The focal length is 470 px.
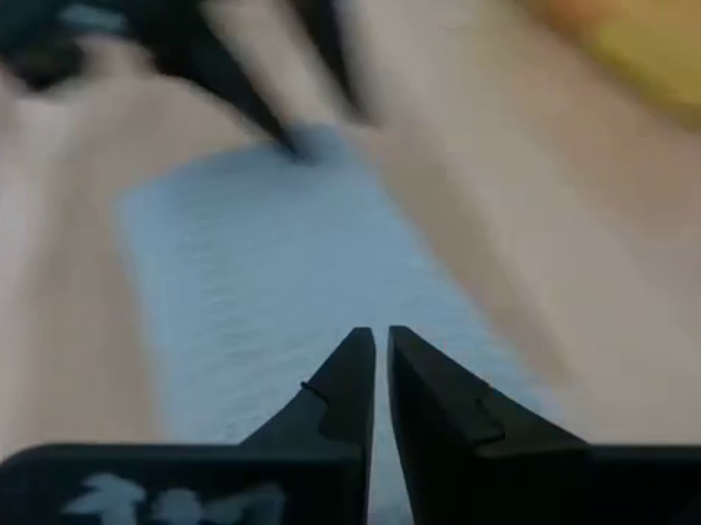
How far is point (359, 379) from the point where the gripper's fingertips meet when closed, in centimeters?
3.4

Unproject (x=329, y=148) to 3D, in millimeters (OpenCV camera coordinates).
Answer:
(-11, -59, 247)

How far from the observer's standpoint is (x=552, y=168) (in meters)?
0.23

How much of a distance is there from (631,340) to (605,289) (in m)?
0.02

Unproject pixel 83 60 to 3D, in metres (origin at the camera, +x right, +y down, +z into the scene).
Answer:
(-0.111, -0.084, 0.192)

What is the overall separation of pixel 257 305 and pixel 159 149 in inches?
4.87

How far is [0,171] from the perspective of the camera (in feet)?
0.82

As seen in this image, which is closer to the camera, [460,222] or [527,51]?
[460,222]

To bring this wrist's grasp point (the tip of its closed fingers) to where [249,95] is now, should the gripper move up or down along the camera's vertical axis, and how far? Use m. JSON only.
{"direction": "up", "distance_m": 0.082}

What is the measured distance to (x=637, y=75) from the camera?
244mm

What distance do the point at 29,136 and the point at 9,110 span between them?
0.131 feet

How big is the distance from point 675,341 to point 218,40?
0.638ft

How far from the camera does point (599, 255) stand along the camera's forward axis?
0.20 meters

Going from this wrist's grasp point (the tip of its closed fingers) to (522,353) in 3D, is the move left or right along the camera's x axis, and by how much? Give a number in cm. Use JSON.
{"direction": "right", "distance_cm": 5.4}

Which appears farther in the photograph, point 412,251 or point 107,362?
point 412,251

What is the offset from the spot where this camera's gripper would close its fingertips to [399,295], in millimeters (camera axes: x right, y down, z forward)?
(13, -7, 78)

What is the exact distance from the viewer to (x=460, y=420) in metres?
0.06

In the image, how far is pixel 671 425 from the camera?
152 millimetres

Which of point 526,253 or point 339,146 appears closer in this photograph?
point 526,253

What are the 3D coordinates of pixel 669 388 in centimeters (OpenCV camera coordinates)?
(10.5, 4.2, 15.9)

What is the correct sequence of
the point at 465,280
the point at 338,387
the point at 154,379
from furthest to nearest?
the point at 465,280
the point at 154,379
the point at 338,387

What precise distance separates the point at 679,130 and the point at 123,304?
0.900 feet

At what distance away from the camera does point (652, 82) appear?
239mm

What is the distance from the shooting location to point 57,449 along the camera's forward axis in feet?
0.11

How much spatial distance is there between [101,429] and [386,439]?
0.10 m

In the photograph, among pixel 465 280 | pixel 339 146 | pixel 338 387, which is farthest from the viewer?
pixel 339 146

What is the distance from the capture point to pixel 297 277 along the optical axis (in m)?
0.20
